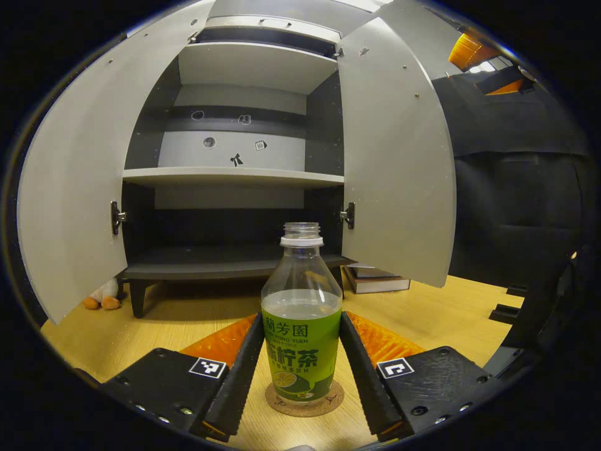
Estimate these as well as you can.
Of point (x=246, y=134) and point (x=350, y=123), the one with the larger depth is point (x=246, y=134).
The distance from the camera to point (x=429, y=188) is 24.2 centimeters.
From the lens, point (x=261, y=150) is about 59.6 centimeters away.
Checking point (x=410, y=235) against point (x=255, y=209), the one with less depth is point (x=410, y=235).
Point (x=434, y=300) appears at a camera distance of 40.0 centimeters.
